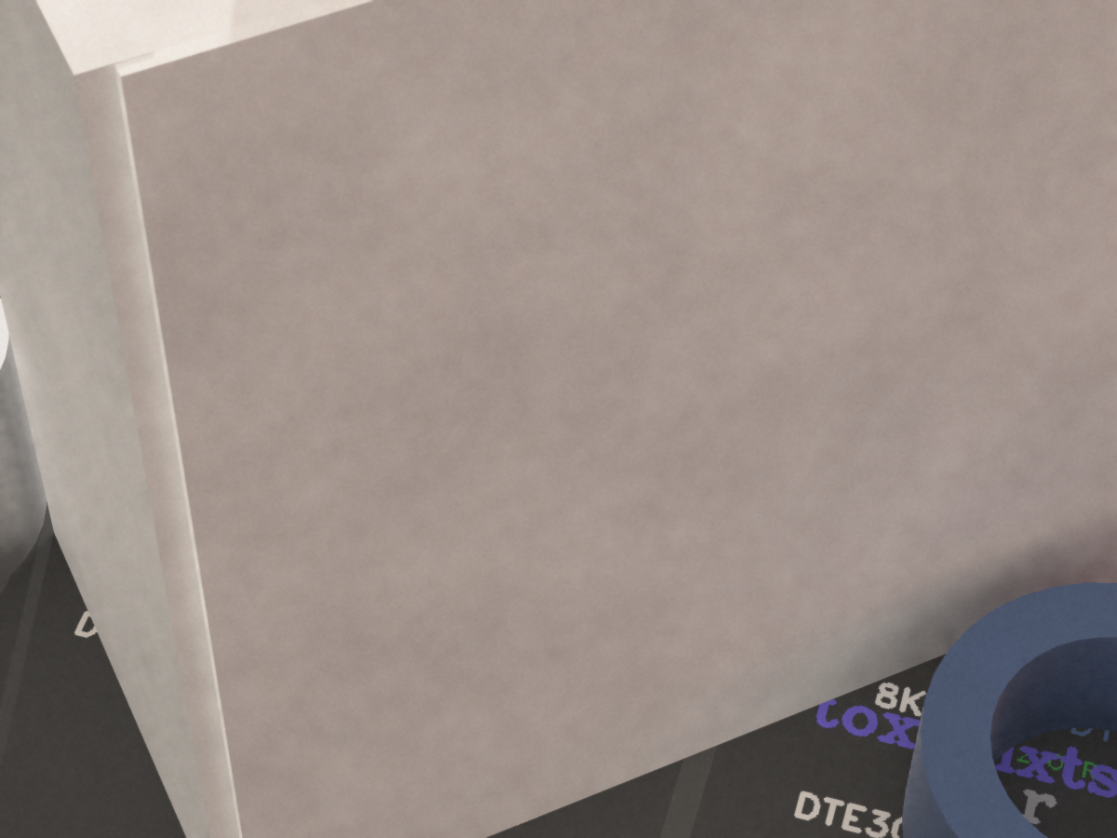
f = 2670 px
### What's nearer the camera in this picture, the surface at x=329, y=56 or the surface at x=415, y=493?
The surface at x=329, y=56

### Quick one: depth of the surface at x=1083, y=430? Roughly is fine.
Roughly 30 inches

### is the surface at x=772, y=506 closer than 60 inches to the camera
Yes

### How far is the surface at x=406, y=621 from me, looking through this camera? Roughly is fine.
Roughly 27 inches

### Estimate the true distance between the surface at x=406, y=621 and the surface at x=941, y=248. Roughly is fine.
Roughly 6 inches

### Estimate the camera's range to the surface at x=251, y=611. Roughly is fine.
Roughly 25 inches

